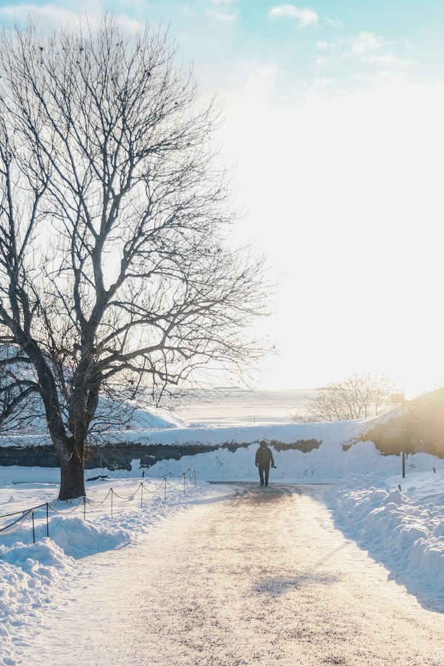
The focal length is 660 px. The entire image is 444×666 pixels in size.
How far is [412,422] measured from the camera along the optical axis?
1377 inches

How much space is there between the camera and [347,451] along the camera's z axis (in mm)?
37010

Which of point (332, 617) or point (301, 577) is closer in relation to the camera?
point (332, 617)

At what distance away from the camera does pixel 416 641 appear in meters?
7.12

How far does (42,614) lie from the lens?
850 cm

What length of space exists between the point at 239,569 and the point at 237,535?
387 cm

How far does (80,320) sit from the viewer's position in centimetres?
1878

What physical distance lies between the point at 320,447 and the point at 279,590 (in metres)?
29.2

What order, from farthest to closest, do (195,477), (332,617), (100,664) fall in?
(195,477), (332,617), (100,664)

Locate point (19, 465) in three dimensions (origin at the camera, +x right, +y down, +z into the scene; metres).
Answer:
(-11.79, 7.76, 38.35)

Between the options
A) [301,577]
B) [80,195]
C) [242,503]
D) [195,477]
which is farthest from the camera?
[195,477]

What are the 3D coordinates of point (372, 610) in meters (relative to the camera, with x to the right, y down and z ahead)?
(1.96, 3.62, 8.45)

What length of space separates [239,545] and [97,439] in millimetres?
7931

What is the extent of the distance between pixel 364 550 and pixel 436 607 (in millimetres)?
4590

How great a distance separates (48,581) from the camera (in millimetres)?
10053

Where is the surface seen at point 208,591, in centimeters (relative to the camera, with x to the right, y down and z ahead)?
(-20, 384, 967)

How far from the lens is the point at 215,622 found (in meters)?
8.01

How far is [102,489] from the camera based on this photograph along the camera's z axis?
89.4 ft

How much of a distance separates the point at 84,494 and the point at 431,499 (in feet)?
34.5

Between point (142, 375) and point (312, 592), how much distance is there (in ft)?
34.1

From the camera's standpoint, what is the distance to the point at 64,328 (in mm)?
18803

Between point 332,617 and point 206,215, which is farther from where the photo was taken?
point 206,215

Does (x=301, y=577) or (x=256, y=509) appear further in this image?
(x=256, y=509)
